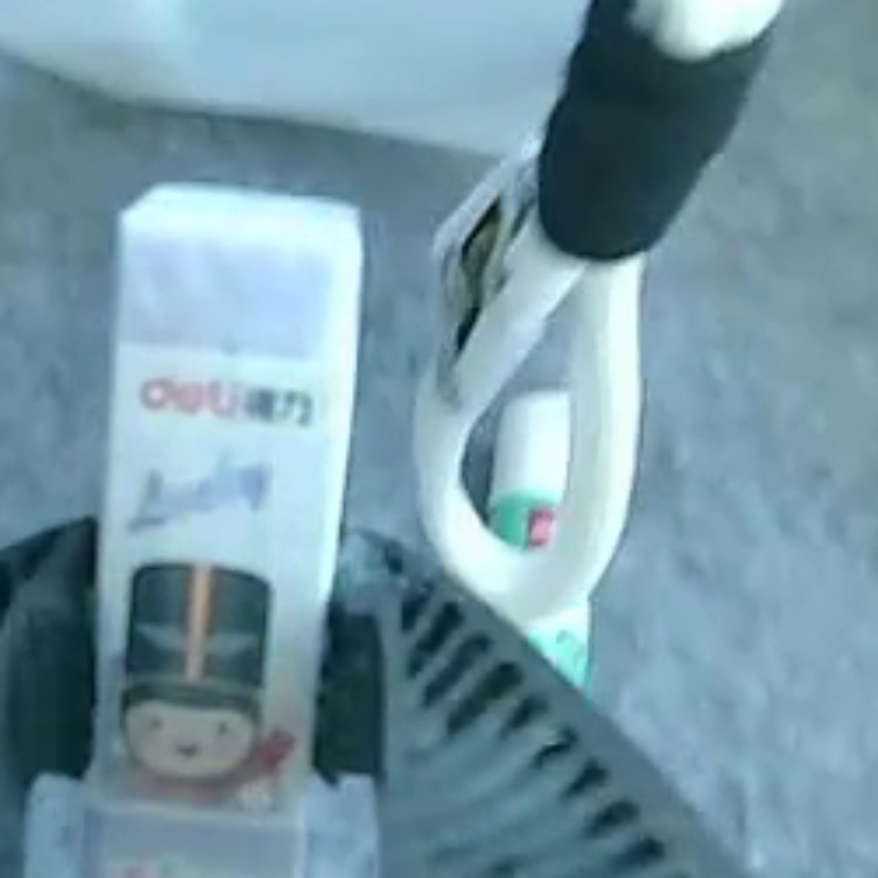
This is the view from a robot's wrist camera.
Query: The small eraser at (236, 281) and the glue stick: which one is nearer to the camera?
Result: the small eraser
